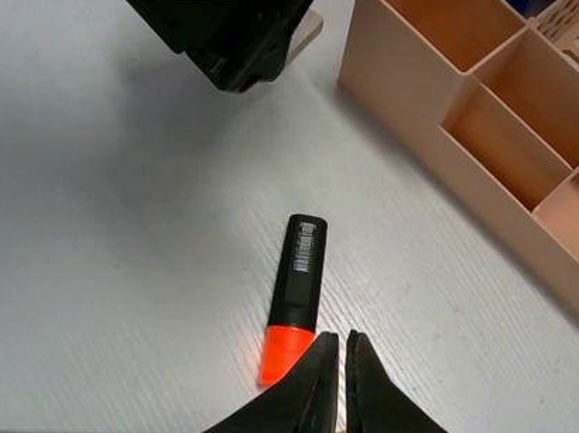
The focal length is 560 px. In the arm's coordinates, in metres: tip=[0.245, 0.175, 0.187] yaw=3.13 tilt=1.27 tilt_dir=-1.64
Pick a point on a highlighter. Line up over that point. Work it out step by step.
Highlighter: pixel (295, 296)
Spot straight below the gripper: (290, 426)
Offset right in the picture ≈ -0.003 m
Offset up in the picture ≈ 0.071 m
Picture right, in the arm's axes = (cos(yaw), sin(yaw)) = (cos(3.13), sin(3.13)) = (-1.000, 0.012)
Picture up, in the arm's axes = (-sin(yaw), cos(yaw)) = (-0.012, -1.000)
Move = offset right × picture right + offset up × picture up = -0.003 × (-1.000, 0.012) + 0.071 × (-0.012, -1.000) = (0.002, -0.071) m
Target = tip + move = (0.245, 0.175) + (0.002, -0.071) = (0.247, 0.104) m
Length of the move = √(0.002² + (-0.071)²) = 0.071 m
Lined up before the move (within 0.02 m)? 0.071 ≥ 0.02, so no
